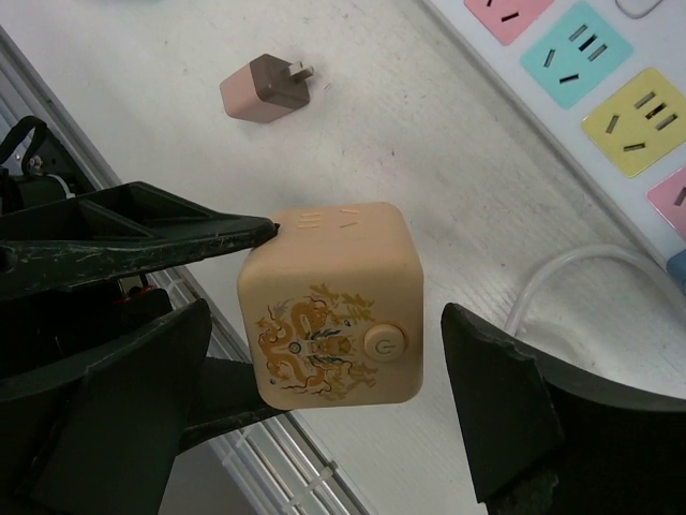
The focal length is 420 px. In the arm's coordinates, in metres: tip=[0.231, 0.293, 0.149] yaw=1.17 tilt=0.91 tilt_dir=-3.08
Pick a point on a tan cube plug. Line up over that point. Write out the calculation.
Tan cube plug: pixel (332, 290)
Where the gripper would land: (325, 310)
Error right in the picture ~ 0.016 m
Error up in the picture ~ 0.011 m
Picture right, in the arm's axes = (cos(yaw), sin(yaw)) = (cos(1.17), sin(1.17)) = (0.390, 0.921)
Picture up, in the arm's axes = (-sin(yaw), cos(yaw)) = (-0.921, 0.390)
Move = error right * picture right + error up * picture up = 0.016 * (0.390, 0.921) + 0.011 * (-0.921, 0.390) = (-0.004, 0.019) m
Goal = tip + move = (0.231, 0.293) + (-0.004, 0.019) = (0.227, 0.312) m
Length of the move = sqrt((-0.004)**2 + 0.019**2) = 0.019 m
Lined up before moving (within 0.02 m)? 0.019 < 0.02, so yes
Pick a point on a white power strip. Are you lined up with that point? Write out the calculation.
White power strip: pixel (594, 69)
Where the gripper would land: (325, 310)
Error right in the picture ~ 0.080 m
Error up in the picture ~ 0.099 m
Picture right, in the arm's axes = (cos(yaw), sin(yaw)) = (cos(1.17), sin(1.17)) = (0.390, 0.921)
Picture up, in the arm's axes = (-sin(yaw), cos(yaw)) = (-0.921, 0.390)
Move = error right * picture right + error up * picture up = 0.080 * (0.390, 0.921) + 0.099 * (-0.921, 0.390) = (-0.060, 0.112) m
Goal = tip + move = (0.231, 0.293) + (-0.060, 0.112) = (0.171, 0.405) m
Length of the move = sqrt((-0.060)**2 + 0.112**2) = 0.127 m
Lined up (within 0.02 m)? 0.127 >= 0.02, so no
